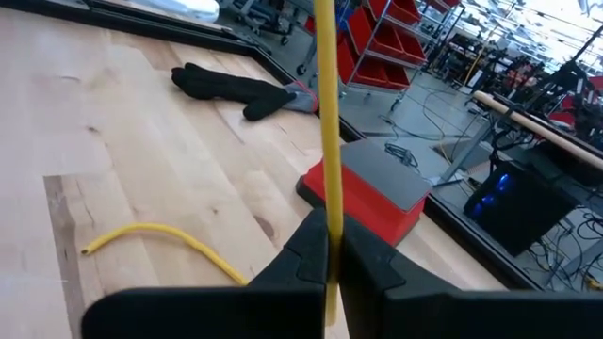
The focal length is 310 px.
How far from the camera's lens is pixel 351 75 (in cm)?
294.5

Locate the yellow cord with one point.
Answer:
[326, 112]

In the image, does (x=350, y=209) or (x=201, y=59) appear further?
(x=201, y=59)

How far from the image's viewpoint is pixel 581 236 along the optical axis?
84.28 inches

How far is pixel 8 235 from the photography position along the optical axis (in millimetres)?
169

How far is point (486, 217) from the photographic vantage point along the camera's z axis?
2.157m

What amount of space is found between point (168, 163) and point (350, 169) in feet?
0.537

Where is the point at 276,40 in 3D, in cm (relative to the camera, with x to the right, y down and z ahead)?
(-35.1, -173.1, 403.9)

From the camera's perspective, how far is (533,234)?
1983mm

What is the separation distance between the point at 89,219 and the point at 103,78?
21.0 cm

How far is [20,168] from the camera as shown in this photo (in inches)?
8.09

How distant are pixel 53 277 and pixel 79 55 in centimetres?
30.2

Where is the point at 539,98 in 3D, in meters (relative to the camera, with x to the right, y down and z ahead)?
(1.812, -0.557, 2.309)

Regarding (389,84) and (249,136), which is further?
(389,84)

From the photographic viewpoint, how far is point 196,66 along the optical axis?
1.431 ft

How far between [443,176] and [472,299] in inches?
108.91

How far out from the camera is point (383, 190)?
0.273 meters

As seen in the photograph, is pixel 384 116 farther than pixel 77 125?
Yes
